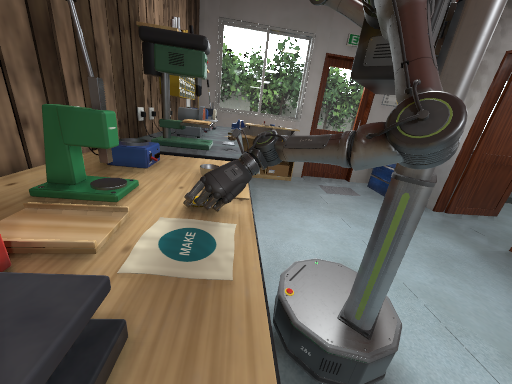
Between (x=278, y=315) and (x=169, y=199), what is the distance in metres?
0.824

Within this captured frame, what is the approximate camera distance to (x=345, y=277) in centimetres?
119.9

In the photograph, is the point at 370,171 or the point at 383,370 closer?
the point at 383,370

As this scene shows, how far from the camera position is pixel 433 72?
1.169 feet

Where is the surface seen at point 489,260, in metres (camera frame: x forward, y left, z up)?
(2.052, -2.280, -0.669)

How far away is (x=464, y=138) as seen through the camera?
2831mm

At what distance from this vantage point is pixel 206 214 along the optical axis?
53.2 centimetres

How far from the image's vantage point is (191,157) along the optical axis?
1151mm

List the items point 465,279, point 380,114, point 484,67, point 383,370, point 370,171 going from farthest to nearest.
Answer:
1. point 370,171
2. point 380,114
3. point 484,67
4. point 465,279
5. point 383,370

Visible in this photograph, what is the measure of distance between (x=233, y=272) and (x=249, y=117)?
3542 mm

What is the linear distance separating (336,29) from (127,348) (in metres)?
4.257

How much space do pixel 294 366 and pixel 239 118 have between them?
336.8cm

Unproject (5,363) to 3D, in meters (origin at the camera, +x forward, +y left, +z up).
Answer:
(0.133, 0.158, -0.108)

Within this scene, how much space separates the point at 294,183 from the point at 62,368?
3585 mm

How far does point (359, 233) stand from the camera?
2.249 metres

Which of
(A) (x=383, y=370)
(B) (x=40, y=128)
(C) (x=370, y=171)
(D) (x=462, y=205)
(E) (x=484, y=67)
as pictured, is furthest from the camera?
(C) (x=370, y=171)

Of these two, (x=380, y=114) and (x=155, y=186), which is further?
(x=380, y=114)

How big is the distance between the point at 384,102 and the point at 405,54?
407.4 centimetres

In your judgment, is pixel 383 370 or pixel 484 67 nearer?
pixel 383 370

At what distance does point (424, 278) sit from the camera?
5.511 feet

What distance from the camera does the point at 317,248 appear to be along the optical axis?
189.3cm

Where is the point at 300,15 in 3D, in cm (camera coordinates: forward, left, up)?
(313.7, -66.4, 263.5)

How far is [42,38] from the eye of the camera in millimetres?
692
